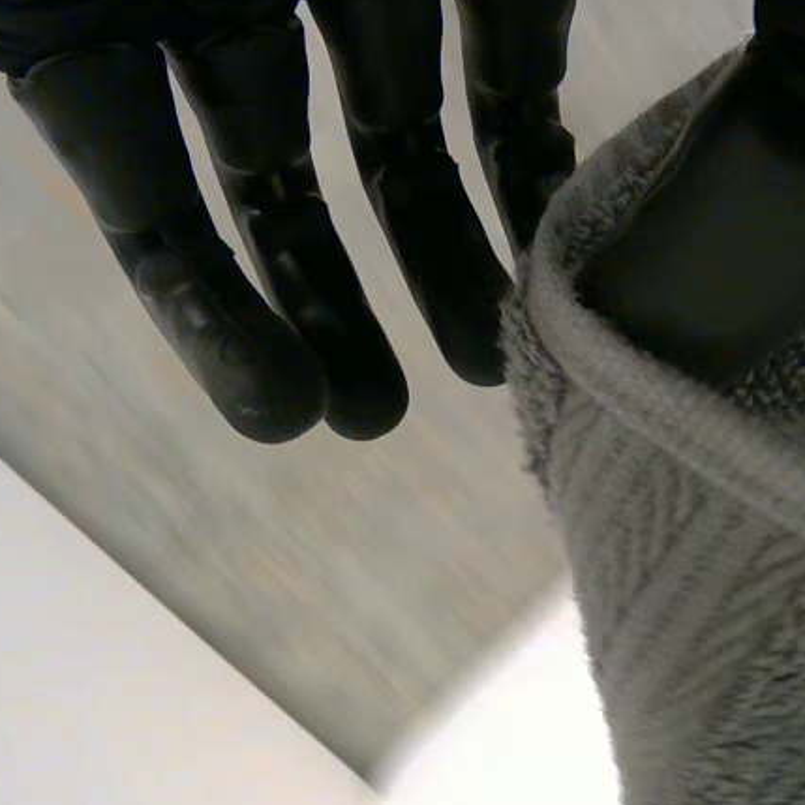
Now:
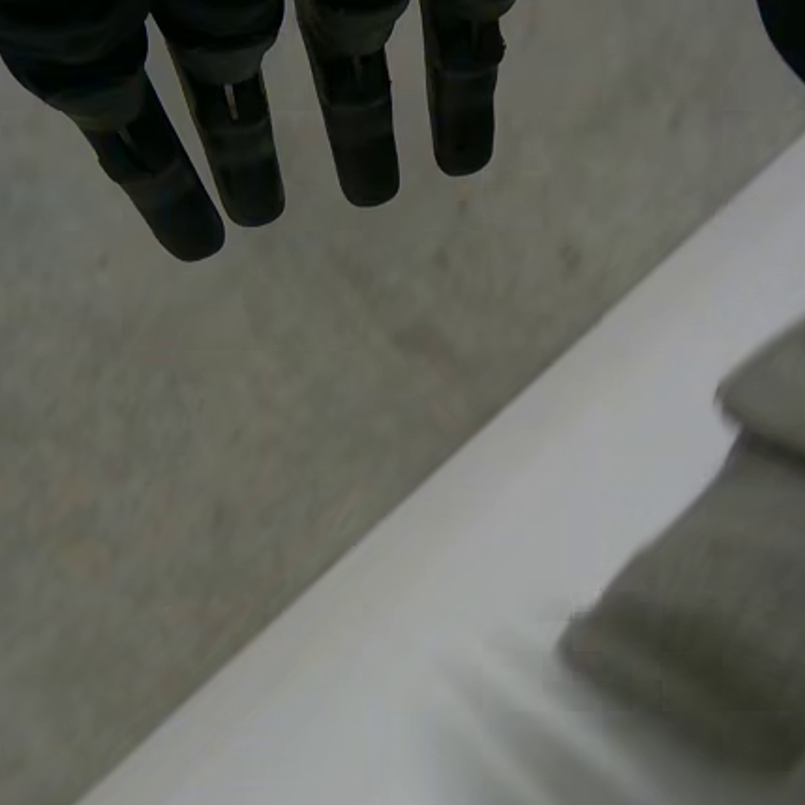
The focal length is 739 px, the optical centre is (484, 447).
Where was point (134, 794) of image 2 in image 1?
[512, 700]
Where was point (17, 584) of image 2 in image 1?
[402, 529]
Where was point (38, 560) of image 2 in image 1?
[416, 509]
